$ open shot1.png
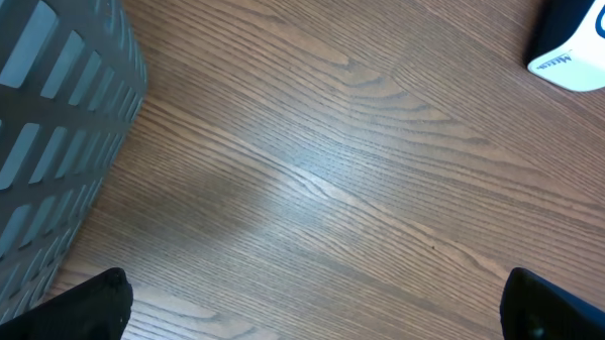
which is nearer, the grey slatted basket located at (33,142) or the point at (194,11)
The grey slatted basket located at (33,142) is the nearer one.
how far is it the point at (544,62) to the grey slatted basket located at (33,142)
About 0.444 metres, straight-line.
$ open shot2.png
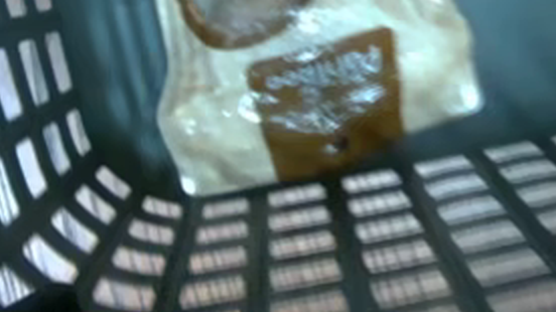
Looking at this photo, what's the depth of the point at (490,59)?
Roughly 0.326 metres.
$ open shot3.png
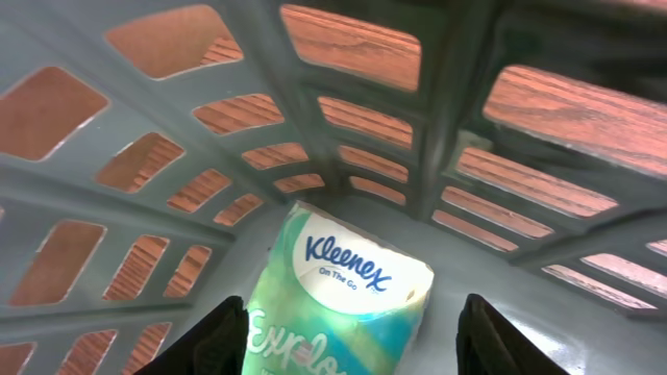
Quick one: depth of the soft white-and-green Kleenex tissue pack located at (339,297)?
I'd estimate 0.107 metres.
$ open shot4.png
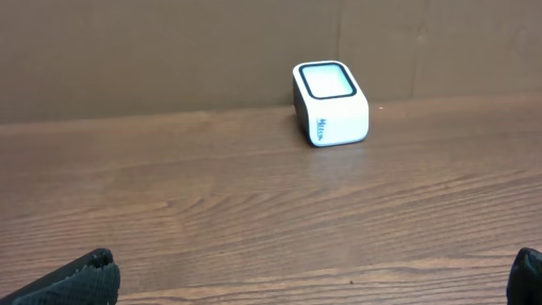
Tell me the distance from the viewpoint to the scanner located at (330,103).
Approximately 0.472 metres.
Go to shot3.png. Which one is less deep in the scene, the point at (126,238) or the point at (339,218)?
The point at (126,238) is the nearer one.
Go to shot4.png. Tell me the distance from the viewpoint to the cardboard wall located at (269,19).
It's roughly 0.563 metres from the lens.
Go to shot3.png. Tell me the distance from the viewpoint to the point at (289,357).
The depth is 0.106 metres.
